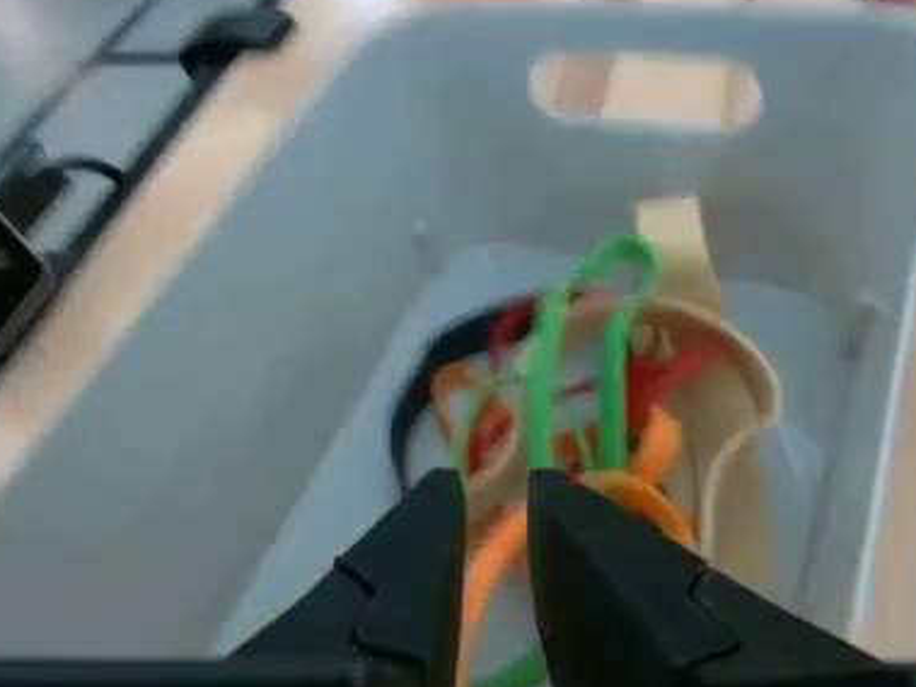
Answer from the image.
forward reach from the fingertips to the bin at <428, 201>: 14.3 cm.
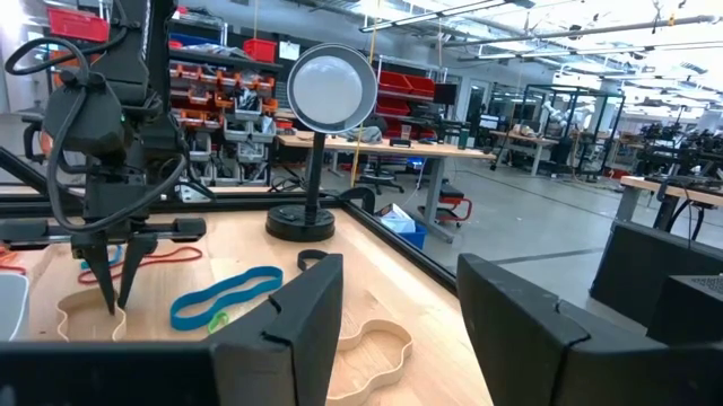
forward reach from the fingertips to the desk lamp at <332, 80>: 42.7 cm.
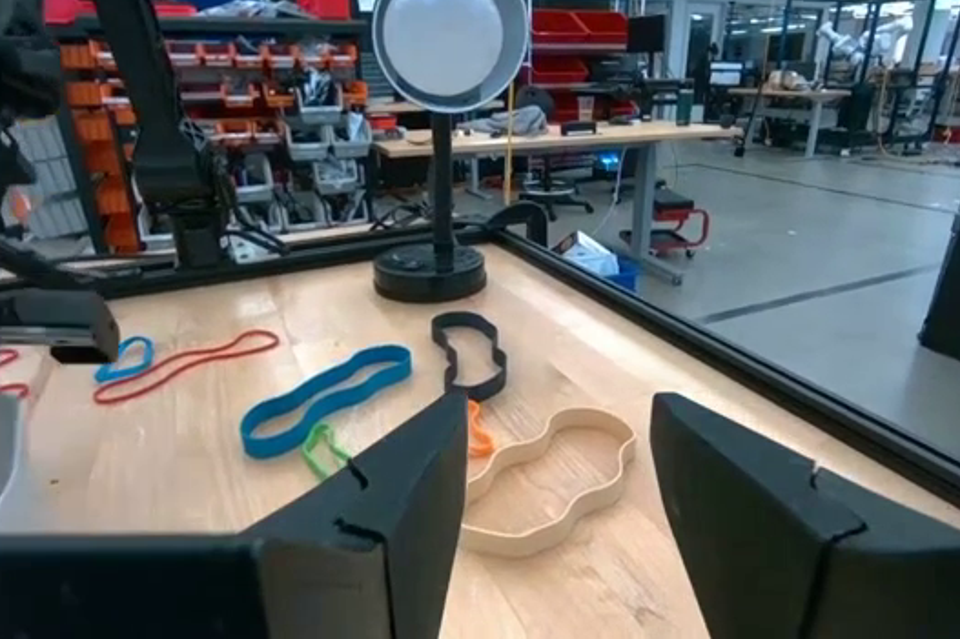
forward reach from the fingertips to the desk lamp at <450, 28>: 41.6 cm.
